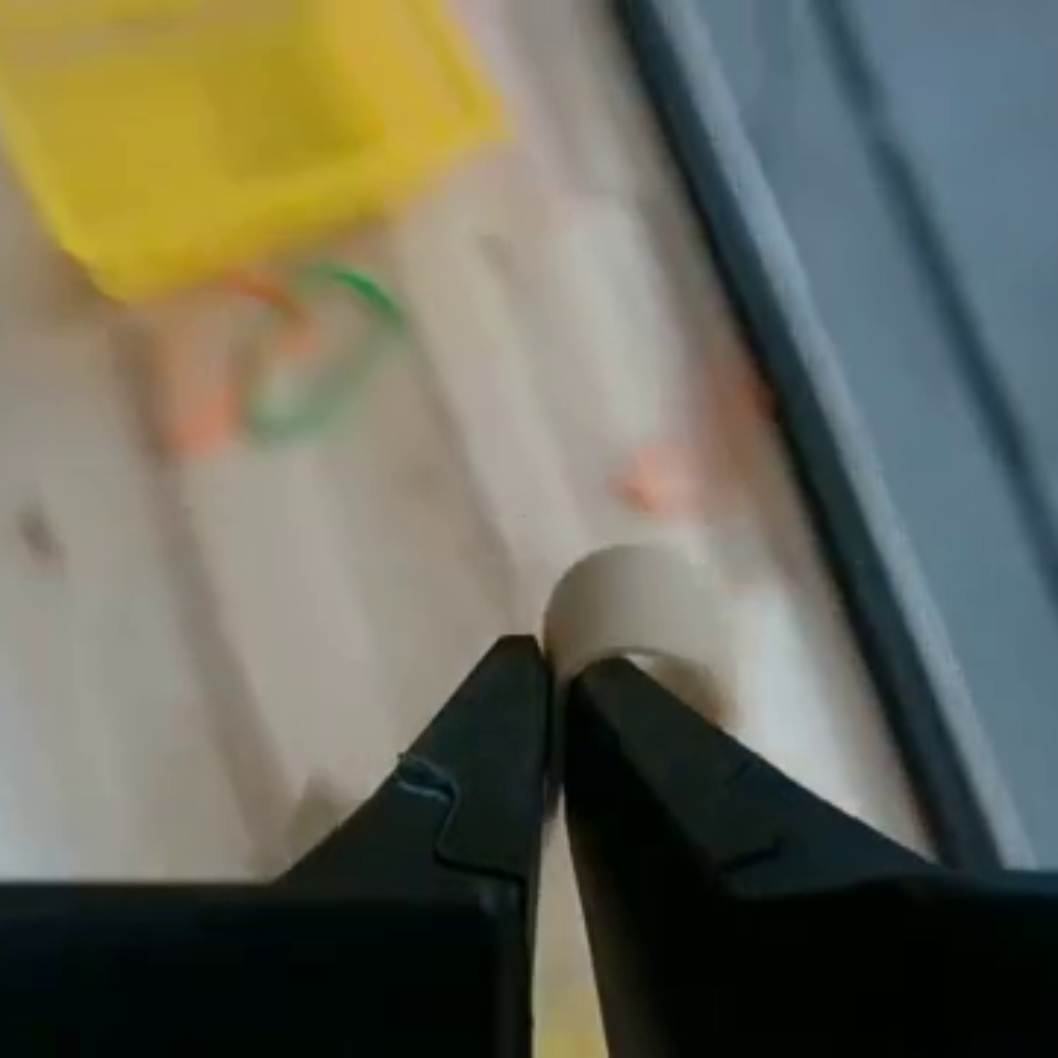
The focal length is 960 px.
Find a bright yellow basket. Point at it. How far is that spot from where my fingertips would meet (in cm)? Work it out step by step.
Where the fingertips would meet: at (567, 683), depth ≈ 10.9 cm
Bright yellow basket: at (216, 121), depth ≈ 35.8 cm
Ahead = object depth − fingertip depth = 35.8 − 10.9 = 24.9 cm
Right of the fingertips ≈ -10.8 cm
Down from the fingertips ≈ -16.8 cm
Straight-line distance = √(ahead² + right² + down²) = √(24.9² + (-10.8)² + (-16.8)²) = 31.9 cm
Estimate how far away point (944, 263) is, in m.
1.711
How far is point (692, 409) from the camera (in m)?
0.388
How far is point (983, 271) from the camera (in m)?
1.730
